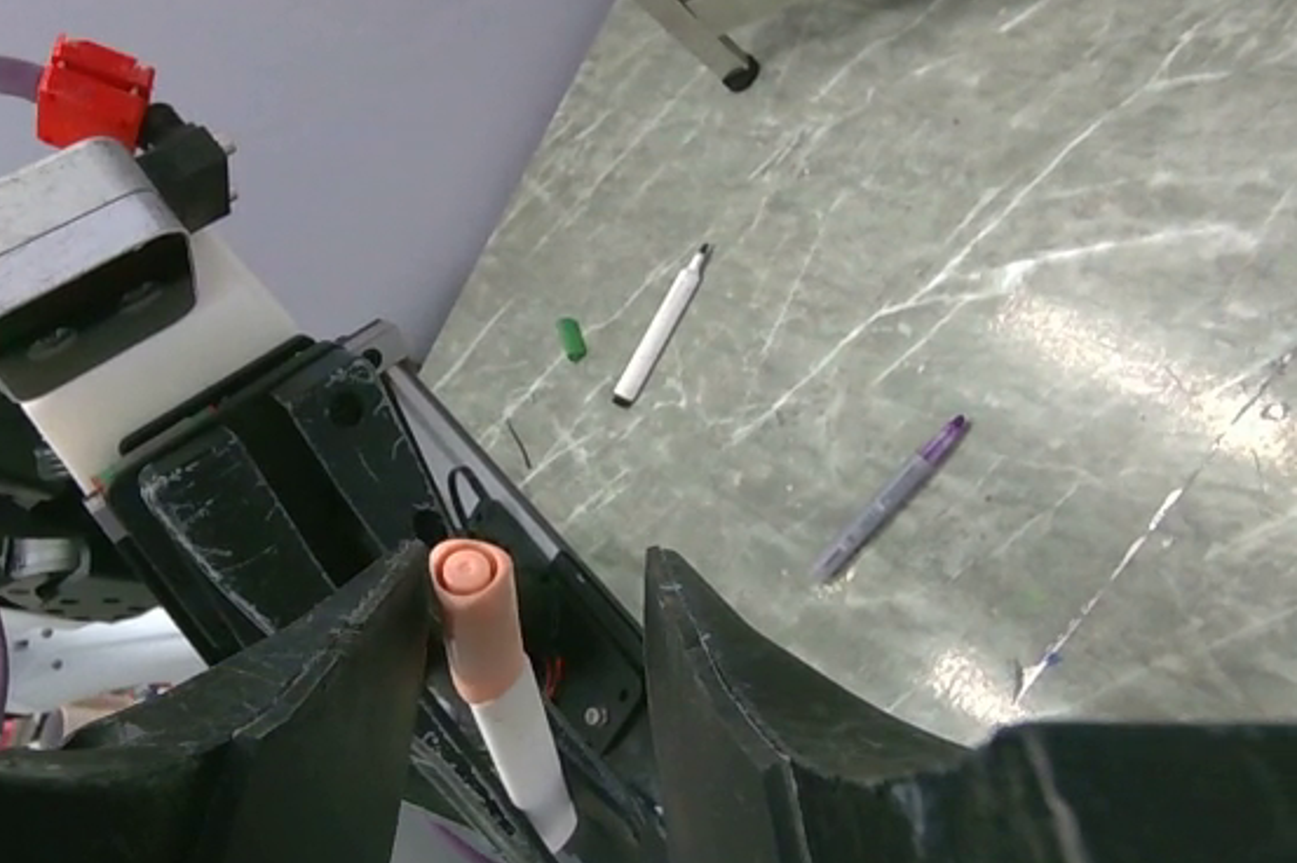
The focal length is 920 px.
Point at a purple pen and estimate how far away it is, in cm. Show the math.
Position in the image: (929, 458)
Edges: (816, 579), (965, 420)
Size in the image = √((965 − 816)² + (579 − 420)²) = 218 px
True size ≈ 10.5 cm
Distance = focal length × true size ÷ size in the image = 920 × 10.5 ÷ 218 = 44.3 cm
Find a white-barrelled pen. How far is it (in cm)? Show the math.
Position in the image: (690, 277)
Edges: (619, 405), (707, 245)
Size in the image = √((707 − 619)² + (405 − 245)²) = 183 px
True size ≈ 11.1 cm
Distance = focal length × true size ÷ size in the image = 920 × 11.1 ÷ 183 = 55.8 cm
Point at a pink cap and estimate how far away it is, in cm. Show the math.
Position in the image: (470, 571)
Edges: (446, 626), (518, 611)
Size in the image = √((518 − 446)² + (626 − 611)²) = 74 px
True size ≈ 1.1 cm
Distance = focal length × true size ÷ size in the image = 920 × 1.1 ÷ 74 = 13.7 cm
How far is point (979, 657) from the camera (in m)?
0.399
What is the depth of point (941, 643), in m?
0.412
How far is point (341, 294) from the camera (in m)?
0.719
